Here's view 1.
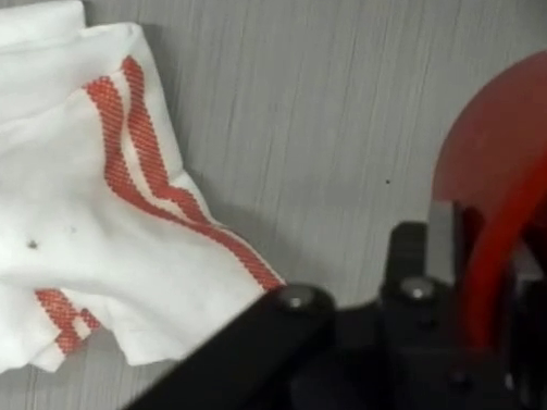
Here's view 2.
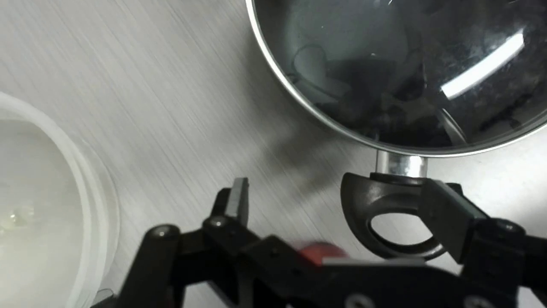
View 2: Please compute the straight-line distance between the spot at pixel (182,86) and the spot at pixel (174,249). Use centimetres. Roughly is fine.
Looks like 26cm.

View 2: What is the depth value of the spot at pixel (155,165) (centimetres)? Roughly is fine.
I'd say 33cm.

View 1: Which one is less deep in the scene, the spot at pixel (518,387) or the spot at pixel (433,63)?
The spot at pixel (518,387) sits closer.

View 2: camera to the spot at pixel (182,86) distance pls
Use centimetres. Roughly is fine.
It's 33cm away.

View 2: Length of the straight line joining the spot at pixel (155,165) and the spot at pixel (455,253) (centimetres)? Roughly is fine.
Looks like 28cm.

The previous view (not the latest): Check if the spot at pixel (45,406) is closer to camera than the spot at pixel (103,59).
Nope

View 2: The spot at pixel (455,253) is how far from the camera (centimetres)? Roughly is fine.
The depth is 13cm.

